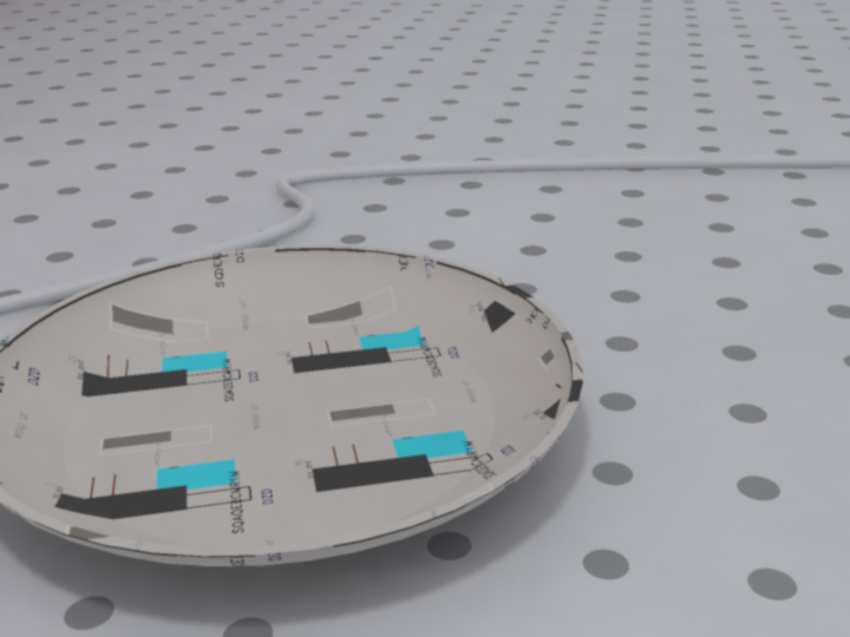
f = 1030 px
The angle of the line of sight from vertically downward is 64°.
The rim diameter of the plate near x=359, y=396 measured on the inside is 0.15 m.
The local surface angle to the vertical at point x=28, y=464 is 57°.
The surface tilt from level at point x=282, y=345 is 0°.
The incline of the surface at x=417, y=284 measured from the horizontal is 40°.
